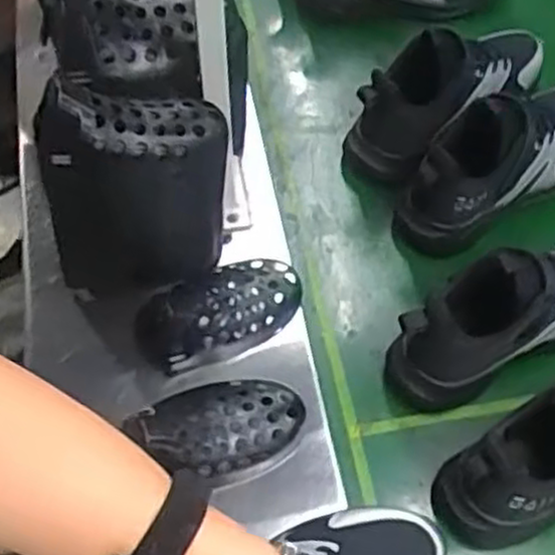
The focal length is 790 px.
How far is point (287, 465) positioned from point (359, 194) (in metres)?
0.30

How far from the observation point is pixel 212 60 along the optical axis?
600 millimetres

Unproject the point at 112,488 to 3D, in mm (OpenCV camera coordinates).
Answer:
(-77, 98, 367)

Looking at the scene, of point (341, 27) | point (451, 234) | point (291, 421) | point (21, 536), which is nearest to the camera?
point (21, 536)

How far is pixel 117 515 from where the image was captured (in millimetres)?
363

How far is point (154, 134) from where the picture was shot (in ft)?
1.90

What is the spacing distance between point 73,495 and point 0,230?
1.33 metres

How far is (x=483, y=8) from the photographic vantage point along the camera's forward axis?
923mm

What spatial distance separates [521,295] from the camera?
593 mm

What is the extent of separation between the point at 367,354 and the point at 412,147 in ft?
0.68

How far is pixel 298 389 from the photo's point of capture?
25.05 inches

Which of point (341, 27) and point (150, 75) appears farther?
point (341, 27)

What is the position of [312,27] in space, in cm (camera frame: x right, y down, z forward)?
(4.1, -28.9, 93.1)

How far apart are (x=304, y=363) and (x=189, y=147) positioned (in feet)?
0.66

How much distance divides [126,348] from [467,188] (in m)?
0.33

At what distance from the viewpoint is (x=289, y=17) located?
95.7cm

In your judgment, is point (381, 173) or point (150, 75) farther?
point (381, 173)

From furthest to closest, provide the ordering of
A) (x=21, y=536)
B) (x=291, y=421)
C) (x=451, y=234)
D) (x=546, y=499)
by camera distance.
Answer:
(x=451, y=234) → (x=291, y=421) → (x=546, y=499) → (x=21, y=536)

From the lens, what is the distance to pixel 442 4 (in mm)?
928

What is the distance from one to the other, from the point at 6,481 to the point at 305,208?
487 mm

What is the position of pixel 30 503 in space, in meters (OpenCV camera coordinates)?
(-0.110, 0.101, 0.352)

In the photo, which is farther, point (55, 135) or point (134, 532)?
point (55, 135)

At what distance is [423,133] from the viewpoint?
2.444 feet
